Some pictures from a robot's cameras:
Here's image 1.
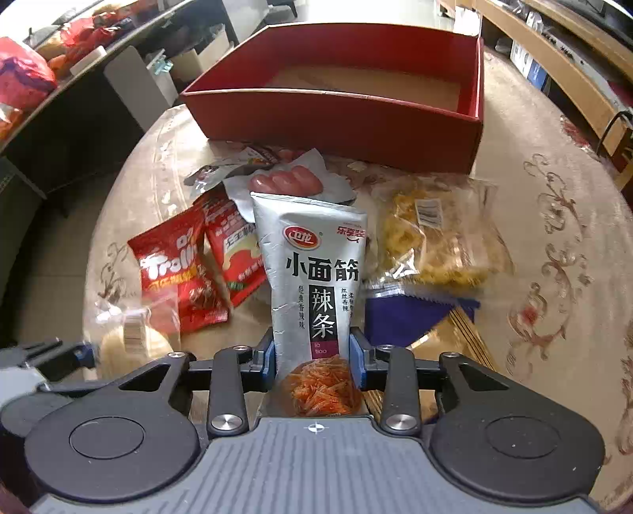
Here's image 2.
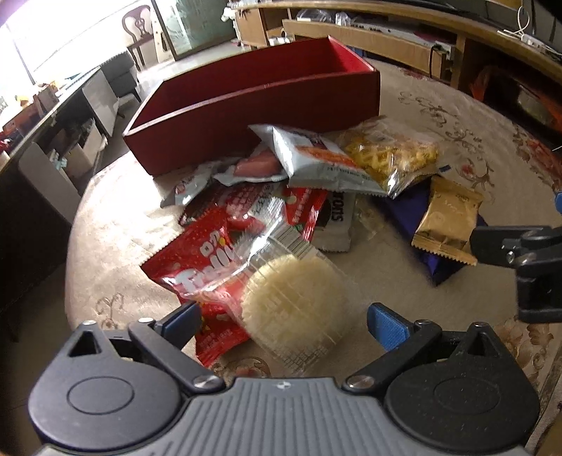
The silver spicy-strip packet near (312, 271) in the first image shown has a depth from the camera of 125 mm.
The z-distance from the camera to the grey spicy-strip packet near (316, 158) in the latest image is 155 mm.
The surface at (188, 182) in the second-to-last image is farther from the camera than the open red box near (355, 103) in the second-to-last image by 61 mm.
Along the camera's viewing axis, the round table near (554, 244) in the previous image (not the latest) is 172 mm out.
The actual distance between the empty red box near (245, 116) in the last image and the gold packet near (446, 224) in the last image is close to 202 mm.
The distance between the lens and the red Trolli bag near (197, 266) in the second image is 178 mm.
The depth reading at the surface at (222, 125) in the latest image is 236 mm.
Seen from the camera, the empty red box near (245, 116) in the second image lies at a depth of 233 mm.
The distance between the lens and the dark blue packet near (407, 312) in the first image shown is 165 mm.
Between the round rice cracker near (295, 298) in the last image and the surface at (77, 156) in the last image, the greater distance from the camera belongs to the surface at (77, 156) in the last image.
